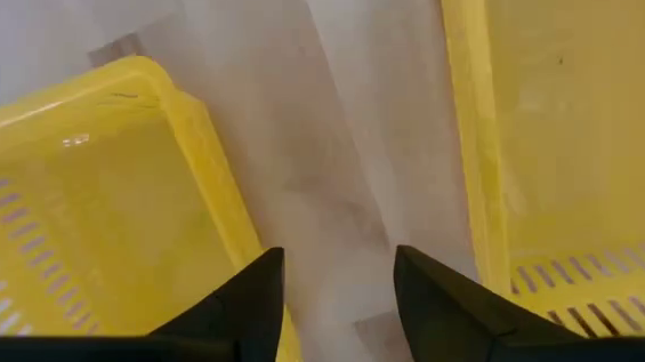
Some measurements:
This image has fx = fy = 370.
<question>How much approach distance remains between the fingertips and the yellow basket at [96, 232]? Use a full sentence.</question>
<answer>The forward distance from the fingertips along the approach axis to the yellow basket at [96, 232] is 2.2 inches.</answer>
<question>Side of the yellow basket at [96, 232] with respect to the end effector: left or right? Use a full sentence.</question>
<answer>Relative to my fingers, the yellow basket at [96, 232] is on my left.</answer>
